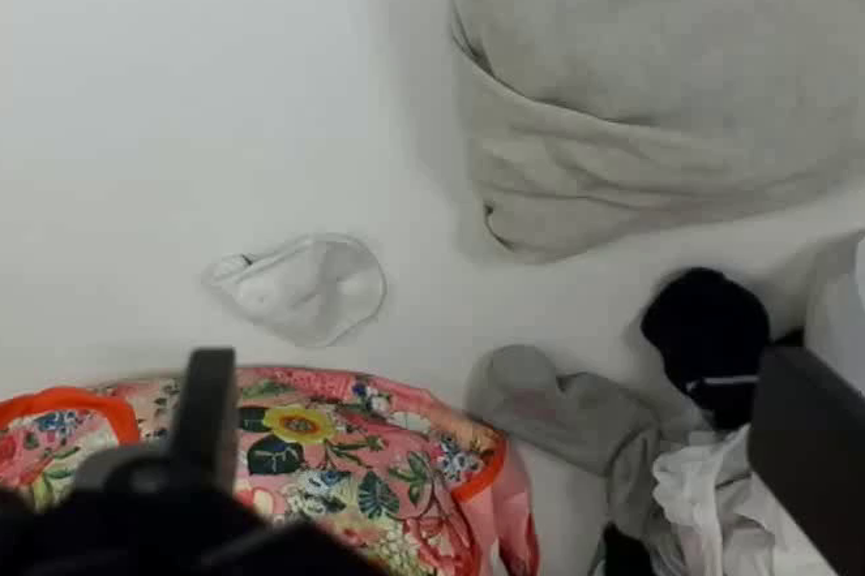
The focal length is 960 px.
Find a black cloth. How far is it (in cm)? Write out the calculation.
Location: (707, 317)
Opposite edges: (675, 383), (759, 304)
Apparent size = sqrt((759 - 675)^2 + (383 - 304)^2) = 115 px
Real size ≈ 6.8 cm
Depth = focal length * real size / apparent size = 960 * 6.8 / 115 = 56.8 cm
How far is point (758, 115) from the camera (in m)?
0.460
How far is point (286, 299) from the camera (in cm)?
60.4
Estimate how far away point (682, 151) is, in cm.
46.9
